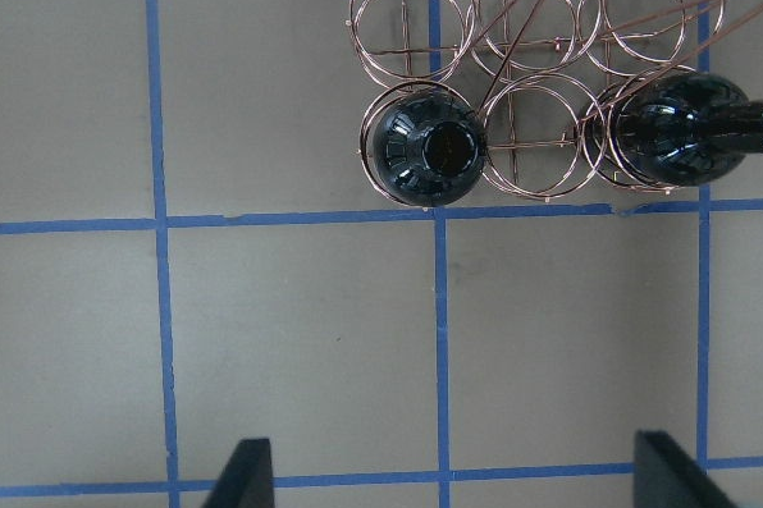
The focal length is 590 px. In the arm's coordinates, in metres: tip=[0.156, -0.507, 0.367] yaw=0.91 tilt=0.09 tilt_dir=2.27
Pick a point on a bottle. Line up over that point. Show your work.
Bottle: at (429, 136)
Where the gripper would land: (412, 291)
Error right in the image: about 0.002 m
Error up in the image: about 0.099 m
Image right, in the arm's axes = (cos(yaw), sin(yaw)) = (cos(0.91), sin(0.91)) = (0.614, 0.790)
Image up, in the arm's axes = (-sin(yaw), cos(yaw)) = (-0.790, 0.614)
Move = error right * image right + error up * image up = 0.002 * (0.614, 0.790) + 0.099 * (-0.790, 0.614) = (-0.077, 0.062) m
Target = tip + move = (0.156, -0.507) + (-0.077, 0.062) = (0.079, -0.445) m
Distance to move = sqrt((-0.077)^2 + 0.062^2) = 0.099 m
Lined up before moving (within 0.02 m)? 0.099 >= 0.02, so no
